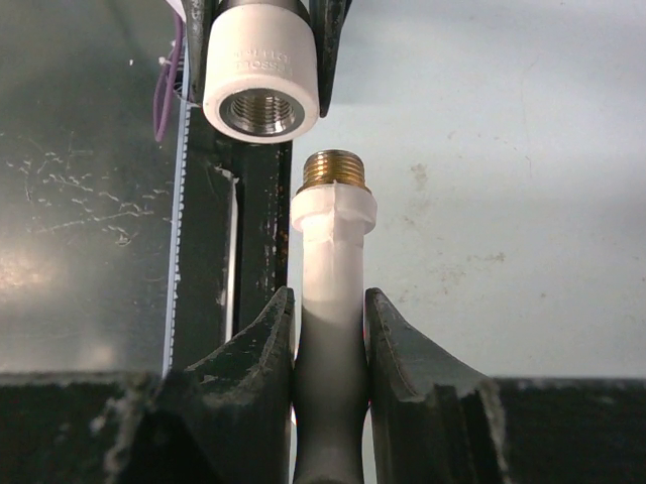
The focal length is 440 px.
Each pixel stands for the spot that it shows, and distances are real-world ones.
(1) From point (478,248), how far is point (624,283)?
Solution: 0.192 m
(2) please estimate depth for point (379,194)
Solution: 0.553 m
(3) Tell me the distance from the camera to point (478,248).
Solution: 0.545 m
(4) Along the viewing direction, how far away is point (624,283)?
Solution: 0.540 m
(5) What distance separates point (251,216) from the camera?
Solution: 0.546 m
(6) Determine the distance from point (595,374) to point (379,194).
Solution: 0.350 m
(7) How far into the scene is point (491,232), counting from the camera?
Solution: 0.548 m
